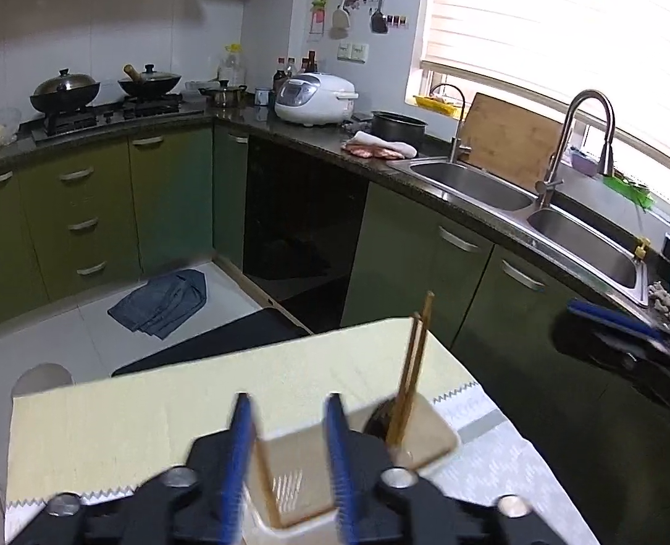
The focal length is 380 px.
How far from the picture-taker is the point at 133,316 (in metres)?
1.509

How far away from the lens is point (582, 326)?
13.4 centimetres

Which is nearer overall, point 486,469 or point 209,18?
point 486,469

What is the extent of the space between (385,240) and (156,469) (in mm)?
892

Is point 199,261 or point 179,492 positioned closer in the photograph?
point 179,492

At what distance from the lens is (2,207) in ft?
3.313

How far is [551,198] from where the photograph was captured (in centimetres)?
108.6

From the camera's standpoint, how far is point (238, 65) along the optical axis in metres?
1.977

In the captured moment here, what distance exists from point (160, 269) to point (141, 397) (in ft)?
4.937

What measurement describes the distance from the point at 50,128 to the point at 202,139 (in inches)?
27.07

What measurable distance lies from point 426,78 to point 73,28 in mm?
1683

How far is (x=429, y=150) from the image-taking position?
1377 millimetres

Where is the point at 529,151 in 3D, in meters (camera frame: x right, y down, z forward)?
(0.695, -0.438, 1.179)

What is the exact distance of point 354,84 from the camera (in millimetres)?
1651

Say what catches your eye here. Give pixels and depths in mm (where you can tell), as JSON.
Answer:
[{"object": "double sink", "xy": [525, 205], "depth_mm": 1064}, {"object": "table", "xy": [142, 421], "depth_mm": 358}, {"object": "grey cloth", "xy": [161, 310], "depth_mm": 1571}, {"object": "rice cooker", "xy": [315, 100], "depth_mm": 1361}, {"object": "wooden chopstick", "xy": [267, 486]}]

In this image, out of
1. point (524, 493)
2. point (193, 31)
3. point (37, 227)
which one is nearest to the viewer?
point (524, 493)

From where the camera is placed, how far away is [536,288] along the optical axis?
0.786 m

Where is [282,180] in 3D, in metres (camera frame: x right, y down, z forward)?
(-0.184, -0.337, 1.345)
